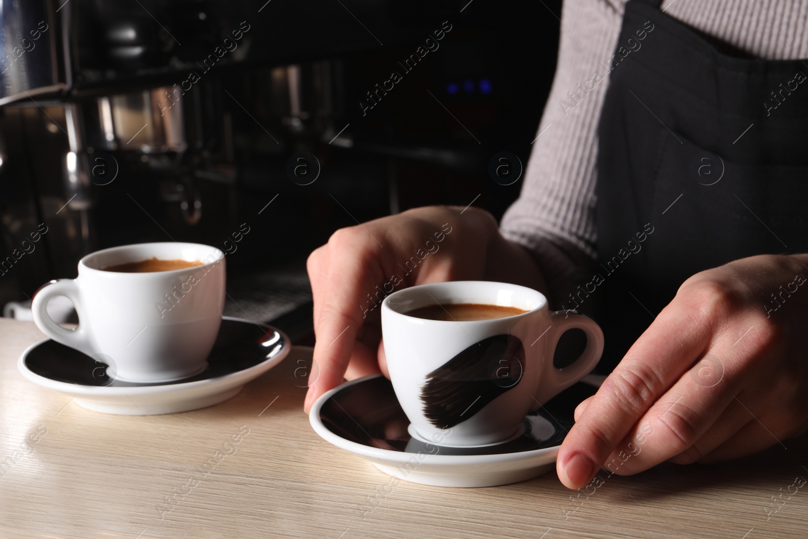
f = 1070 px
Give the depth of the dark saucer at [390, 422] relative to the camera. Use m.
0.463
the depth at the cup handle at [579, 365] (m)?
0.467
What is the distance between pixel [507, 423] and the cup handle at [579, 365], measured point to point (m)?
0.047
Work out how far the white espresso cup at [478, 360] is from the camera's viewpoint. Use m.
0.428
